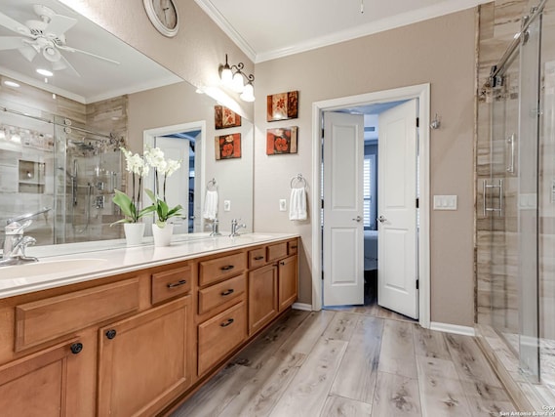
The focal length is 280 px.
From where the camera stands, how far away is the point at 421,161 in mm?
2518

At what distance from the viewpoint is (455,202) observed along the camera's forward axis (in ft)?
7.88

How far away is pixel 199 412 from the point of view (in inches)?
55.0

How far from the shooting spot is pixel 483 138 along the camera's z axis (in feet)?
7.70

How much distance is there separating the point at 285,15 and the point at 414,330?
9.73ft

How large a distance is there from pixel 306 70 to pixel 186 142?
1539 millimetres

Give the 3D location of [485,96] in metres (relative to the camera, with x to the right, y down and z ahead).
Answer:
(1.68, -0.91, 2.34)

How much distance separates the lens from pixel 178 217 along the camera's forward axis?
7.07 ft

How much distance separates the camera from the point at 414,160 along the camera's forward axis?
104 inches

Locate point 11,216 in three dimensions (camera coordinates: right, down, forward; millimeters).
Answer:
(-1162, 34, 1210)

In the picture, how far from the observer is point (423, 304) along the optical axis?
249cm

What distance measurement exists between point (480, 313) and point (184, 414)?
2.32m

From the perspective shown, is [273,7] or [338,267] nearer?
[273,7]

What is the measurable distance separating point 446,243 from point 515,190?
618 mm

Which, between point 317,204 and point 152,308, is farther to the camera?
point 317,204

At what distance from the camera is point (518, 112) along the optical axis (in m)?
2.05

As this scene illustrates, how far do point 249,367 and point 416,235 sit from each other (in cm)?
181

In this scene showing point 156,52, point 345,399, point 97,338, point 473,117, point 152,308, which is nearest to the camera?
point 97,338

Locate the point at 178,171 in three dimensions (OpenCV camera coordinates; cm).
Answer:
(-75, -28, 213)

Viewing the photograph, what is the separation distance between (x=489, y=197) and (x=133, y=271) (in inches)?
103

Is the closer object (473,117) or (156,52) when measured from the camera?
(156,52)

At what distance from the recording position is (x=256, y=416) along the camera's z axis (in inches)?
54.2

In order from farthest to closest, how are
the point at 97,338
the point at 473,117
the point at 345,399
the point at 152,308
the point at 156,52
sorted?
the point at 473,117 > the point at 156,52 > the point at 345,399 > the point at 152,308 > the point at 97,338
